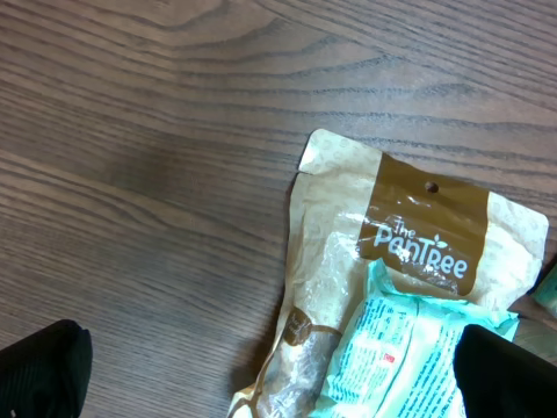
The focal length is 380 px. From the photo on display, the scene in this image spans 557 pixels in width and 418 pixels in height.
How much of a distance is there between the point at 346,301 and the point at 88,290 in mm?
165

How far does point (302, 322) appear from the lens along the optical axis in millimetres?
214

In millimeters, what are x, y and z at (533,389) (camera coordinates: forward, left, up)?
(70, -47, -33)

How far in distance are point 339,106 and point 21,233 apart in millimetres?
214

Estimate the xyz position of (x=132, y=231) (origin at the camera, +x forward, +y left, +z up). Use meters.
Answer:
(0.234, 0.092, -0.014)

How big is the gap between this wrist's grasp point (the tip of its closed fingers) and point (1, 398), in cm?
5.5

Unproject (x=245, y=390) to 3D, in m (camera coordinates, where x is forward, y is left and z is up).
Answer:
(0.230, 0.021, -0.112)

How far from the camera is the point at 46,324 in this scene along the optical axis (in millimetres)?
247

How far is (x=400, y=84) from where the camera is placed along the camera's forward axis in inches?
8.64

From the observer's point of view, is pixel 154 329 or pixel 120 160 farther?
pixel 154 329

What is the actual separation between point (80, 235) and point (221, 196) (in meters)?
0.094

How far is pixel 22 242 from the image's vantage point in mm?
235

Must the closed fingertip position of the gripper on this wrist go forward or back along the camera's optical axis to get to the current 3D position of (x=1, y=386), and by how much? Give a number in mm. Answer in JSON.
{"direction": "back", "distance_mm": 29}

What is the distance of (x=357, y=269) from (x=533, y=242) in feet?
0.367

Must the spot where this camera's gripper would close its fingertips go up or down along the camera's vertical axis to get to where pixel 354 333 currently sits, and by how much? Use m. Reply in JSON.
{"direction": "down", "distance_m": 0.031}

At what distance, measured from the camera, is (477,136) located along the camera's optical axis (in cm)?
22.6

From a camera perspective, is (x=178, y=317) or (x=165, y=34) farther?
(x=178, y=317)

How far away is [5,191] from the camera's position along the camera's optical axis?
0.748ft

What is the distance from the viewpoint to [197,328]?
24.8cm

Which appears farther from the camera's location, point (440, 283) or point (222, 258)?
point (222, 258)

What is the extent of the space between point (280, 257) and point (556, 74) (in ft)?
0.632

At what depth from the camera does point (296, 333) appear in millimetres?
216

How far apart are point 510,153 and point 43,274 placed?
0.990ft

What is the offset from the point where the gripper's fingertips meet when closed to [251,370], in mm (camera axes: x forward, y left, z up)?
(160, 15, -76)

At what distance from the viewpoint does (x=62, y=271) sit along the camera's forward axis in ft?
0.785
